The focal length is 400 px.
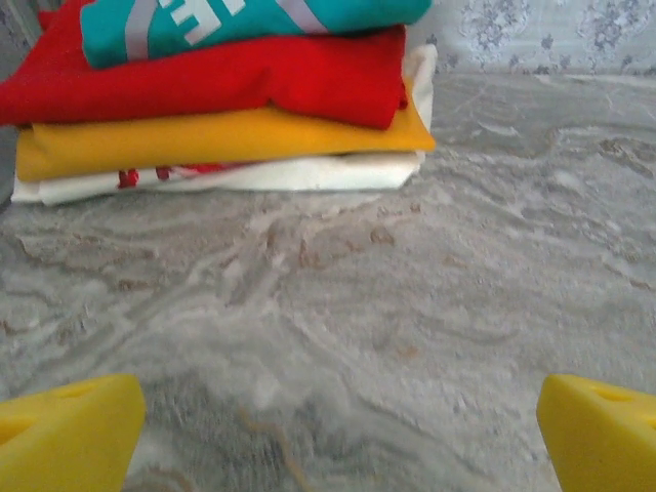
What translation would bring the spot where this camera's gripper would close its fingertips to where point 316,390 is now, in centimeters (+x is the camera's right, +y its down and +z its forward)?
(-0.9, 2.7, 8.0)

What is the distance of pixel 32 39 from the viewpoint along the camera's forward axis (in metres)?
0.377

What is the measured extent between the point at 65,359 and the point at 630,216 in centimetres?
32.1

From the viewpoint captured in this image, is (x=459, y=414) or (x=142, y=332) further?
(x=142, y=332)

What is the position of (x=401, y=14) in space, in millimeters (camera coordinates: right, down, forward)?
(40, -137, 236)

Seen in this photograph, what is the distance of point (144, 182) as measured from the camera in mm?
248

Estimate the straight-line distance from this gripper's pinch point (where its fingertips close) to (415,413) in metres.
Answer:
0.086

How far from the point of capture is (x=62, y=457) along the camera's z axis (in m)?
0.069

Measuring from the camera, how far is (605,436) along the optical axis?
71mm

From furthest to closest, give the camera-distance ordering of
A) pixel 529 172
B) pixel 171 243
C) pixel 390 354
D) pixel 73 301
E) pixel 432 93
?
pixel 432 93 → pixel 529 172 → pixel 171 243 → pixel 73 301 → pixel 390 354

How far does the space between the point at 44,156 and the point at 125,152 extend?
1.91 inches

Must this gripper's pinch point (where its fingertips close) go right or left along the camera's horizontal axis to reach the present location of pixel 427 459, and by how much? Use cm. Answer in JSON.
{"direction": "right", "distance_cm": 3.5}

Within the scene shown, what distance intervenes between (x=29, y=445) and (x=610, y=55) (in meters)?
0.528

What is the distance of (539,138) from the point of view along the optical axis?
1.002ft

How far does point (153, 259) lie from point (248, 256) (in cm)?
5.4

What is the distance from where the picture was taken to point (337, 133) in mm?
236

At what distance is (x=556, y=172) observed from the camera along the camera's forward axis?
276mm

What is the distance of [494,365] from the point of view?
179 mm

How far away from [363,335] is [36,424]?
13.9 centimetres

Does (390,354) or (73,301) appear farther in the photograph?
(73,301)

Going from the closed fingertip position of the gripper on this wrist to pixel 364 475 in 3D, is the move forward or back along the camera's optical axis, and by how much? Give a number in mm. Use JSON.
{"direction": "forward", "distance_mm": 57}

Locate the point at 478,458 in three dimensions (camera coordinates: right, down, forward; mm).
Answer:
(56, 81, 153)

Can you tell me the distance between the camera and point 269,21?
0.735 feet

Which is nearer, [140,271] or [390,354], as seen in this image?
[390,354]

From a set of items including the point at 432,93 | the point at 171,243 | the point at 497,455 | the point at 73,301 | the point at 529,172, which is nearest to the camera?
the point at 497,455

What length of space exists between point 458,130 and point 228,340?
236mm

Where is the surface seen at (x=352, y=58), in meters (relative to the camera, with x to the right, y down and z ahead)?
(0.011, -0.108, 0.229)
